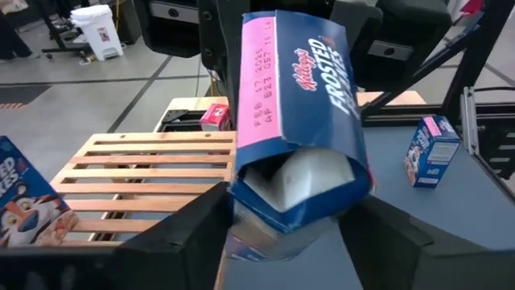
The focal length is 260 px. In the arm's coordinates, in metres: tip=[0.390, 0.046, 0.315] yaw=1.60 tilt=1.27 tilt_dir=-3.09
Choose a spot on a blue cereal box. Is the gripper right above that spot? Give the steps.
Blue cereal box: at (435, 142)
Where the gripper would land: (283, 193)
Offset right in the picture ≈ 0.270 m
Offset up in the picture ≈ 0.273 m
Picture right, in the arm's axes = (cos(yaw), sin(yaw)) = (cos(1.60), sin(1.60)) = (-0.029, 1.000)
Picture up, in the arm's axes = (-sin(yaw), cos(yaw)) = (-1.000, -0.029)
Move = offset right · picture right + offset up · picture up = 0.270 · (-0.029, 1.000) + 0.273 · (-1.000, -0.029) = (-0.281, 0.262) m
New position = tip + move = (0.390, 0.046) + (-0.281, 0.262) = (0.109, 0.308) m
Distance to move = √((-0.281)² + 0.262²) = 0.384 m
Lined up (within 0.02 m)? 0.384 ≥ 0.02, so no
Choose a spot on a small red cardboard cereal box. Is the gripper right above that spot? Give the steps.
Small red cardboard cereal box: at (215, 120)
Where the gripper would land: (283, 193)
Offset right in the picture ≈ -0.110 m
Offset up in the picture ≈ 0.364 m
Picture right, in the arm's axes = (cos(yaw), sin(yaw)) = (cos(1.60), sin(1.60)) = (-0.029, 1.000)
Picture up, in the arm's axes = (-sin(yaw), cos(yaw)) = (-1.000, -0.029)
Move = offset right · picture right + offset up · picture up = -0.110 · (-0.029, 1.000) + 0.364 · (-1.000, -0.029) = (-0.361, -0.121) m
New position = tip + move = (0.390, 0.046) + (-0.361, -0.121) = (0.029, -0.075) m
Distance to move = √((-0.361)² + (-0.121)²) = 0.381 m
Lined up (within 0.02 m)? 0.381 ≥ 0.02, so no
